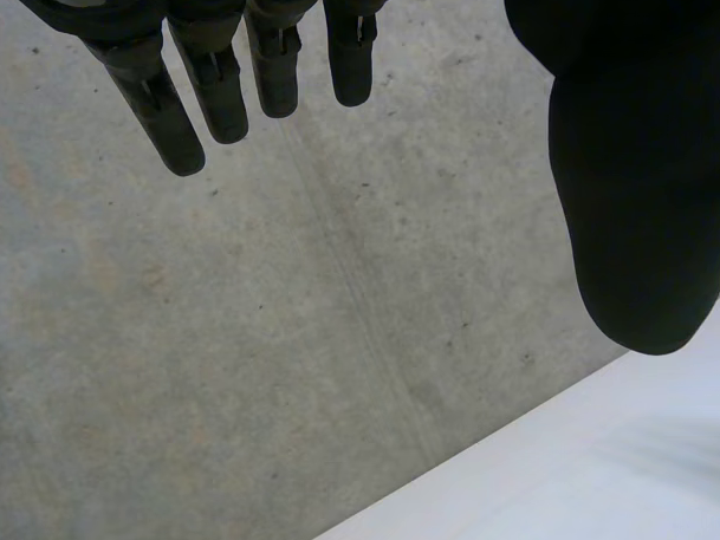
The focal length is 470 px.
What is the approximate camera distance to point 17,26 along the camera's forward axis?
0.609 metres

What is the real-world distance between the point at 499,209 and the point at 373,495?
1.574 feet

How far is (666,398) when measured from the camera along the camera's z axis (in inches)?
22.71

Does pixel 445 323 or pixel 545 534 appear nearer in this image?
pixel 545 534

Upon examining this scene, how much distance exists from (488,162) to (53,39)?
64.6 cm

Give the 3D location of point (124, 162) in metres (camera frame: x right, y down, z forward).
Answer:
(-0.314, -0.144, 0.622)

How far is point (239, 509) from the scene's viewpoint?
0.605m

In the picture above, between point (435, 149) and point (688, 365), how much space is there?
484mm

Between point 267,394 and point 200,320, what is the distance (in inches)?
5.30

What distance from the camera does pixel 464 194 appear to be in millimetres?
743

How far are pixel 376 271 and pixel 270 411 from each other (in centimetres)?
24.9

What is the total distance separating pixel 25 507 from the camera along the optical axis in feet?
1.801

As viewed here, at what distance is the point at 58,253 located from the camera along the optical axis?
23.23 inches

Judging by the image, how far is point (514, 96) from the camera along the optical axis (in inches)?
31.08

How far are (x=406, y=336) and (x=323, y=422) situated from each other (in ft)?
0.564

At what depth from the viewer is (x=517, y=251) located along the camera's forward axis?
75.4 centimetres

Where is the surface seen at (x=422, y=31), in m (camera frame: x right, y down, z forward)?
(0.102, -0.391, 0.759)

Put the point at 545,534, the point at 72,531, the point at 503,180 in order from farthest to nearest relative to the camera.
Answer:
the point at 503,180 → the point at 72,531 → the point at 545,534

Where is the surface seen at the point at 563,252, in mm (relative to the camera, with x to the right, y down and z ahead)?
(343, -30, 776)

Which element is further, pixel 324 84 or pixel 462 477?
pixel 324 84

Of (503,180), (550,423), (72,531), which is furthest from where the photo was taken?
(503,180)

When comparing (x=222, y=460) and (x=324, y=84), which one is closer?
(x=222, y=460)

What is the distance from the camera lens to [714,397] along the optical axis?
53.3cm
